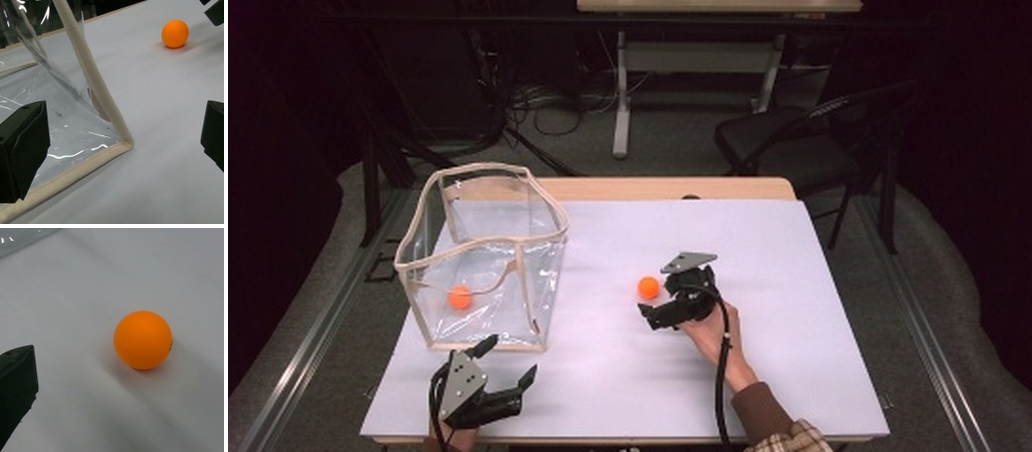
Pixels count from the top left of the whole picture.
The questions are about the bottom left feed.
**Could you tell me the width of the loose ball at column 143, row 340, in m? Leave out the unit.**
0.038

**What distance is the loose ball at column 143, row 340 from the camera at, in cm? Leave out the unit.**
12.3

